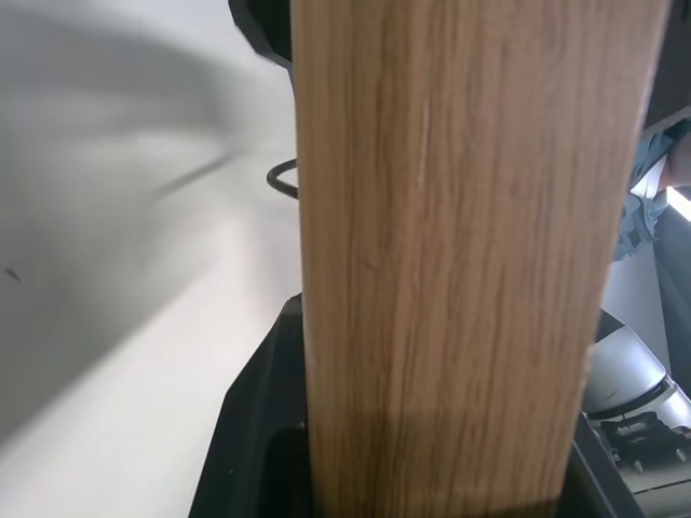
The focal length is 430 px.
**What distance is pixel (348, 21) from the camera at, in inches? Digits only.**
1.6

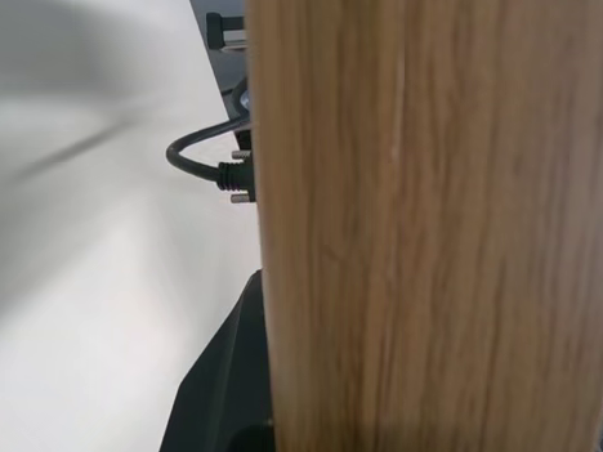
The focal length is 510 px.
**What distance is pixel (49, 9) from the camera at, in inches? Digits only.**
9.7

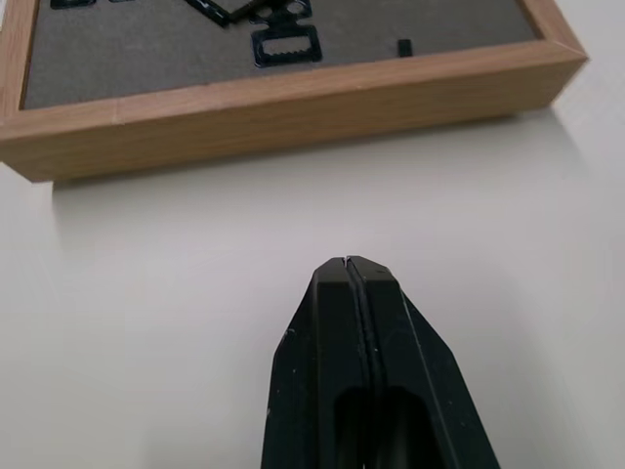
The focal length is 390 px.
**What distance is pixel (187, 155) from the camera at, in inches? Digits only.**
4.6

